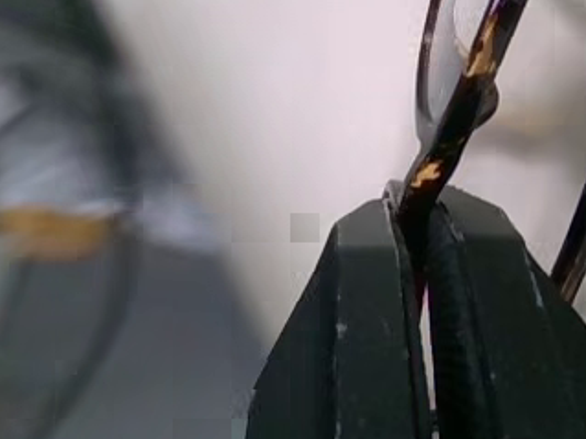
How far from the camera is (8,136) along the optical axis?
65.3 centimetres

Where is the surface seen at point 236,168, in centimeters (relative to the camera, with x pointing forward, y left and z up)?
(22.5, 1.7, 1.6)

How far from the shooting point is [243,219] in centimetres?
21.9

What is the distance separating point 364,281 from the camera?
7.4 centimetres

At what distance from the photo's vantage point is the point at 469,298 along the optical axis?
7.0 centimetres

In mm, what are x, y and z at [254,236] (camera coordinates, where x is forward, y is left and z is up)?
(214, 11, -5)

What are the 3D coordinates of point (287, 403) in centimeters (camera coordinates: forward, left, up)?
(6.5, 0.0, -1.6)

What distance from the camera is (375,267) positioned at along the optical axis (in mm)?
75

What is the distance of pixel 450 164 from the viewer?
84mm

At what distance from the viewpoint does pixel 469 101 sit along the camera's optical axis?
0.081 m

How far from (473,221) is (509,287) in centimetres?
1.2

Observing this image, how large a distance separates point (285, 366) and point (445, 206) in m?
0.028

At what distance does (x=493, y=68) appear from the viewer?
0.079 metres

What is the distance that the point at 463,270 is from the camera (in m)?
0.073
